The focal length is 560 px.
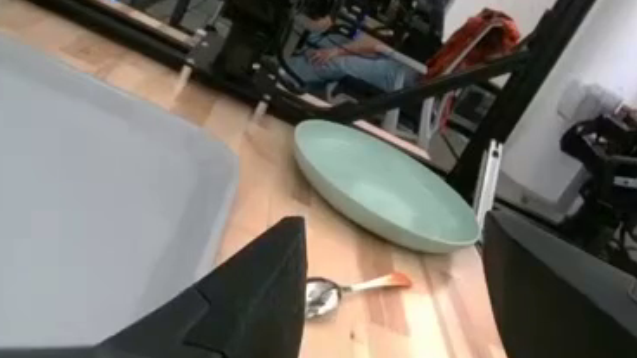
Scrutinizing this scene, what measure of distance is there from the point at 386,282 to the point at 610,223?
0.53 m

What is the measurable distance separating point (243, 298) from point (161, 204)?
394mm

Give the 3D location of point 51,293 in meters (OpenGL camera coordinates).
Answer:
(-0.148, -0.063, -0.321)

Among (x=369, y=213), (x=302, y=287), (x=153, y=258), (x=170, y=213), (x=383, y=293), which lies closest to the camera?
(x=302, y=287)

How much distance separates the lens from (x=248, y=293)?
0.07 metres

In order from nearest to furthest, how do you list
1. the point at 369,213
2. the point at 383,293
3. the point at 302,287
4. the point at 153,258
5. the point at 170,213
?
the point at 302,287
the point at 153,258
the point at 170,213
the point at 383,293
the point at 369,213

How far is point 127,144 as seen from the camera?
0.50 metres

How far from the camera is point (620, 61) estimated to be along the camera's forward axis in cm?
434.6

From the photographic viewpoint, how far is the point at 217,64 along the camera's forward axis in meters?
0.75

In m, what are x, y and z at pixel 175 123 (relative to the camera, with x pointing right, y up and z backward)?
(-0.138, 0.054, -0.548)

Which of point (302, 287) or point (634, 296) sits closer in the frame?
point (634, 296)

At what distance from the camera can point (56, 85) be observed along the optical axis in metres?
0.53

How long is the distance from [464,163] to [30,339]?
0.65 metres

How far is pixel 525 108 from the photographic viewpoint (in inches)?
30.13

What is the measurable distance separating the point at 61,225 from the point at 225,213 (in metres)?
0.12

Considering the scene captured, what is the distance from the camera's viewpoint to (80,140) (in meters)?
0.47

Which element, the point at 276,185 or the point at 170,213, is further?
the point at 276,185

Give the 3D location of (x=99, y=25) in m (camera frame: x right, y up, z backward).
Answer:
(-0.283, 0.199, -0.722)

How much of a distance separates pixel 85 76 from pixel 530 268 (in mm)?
530

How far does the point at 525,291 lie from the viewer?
0.09 m

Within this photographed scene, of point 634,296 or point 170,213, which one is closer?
point 634,296

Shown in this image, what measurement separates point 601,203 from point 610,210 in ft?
0.11

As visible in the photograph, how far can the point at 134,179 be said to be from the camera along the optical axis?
18.23 inches
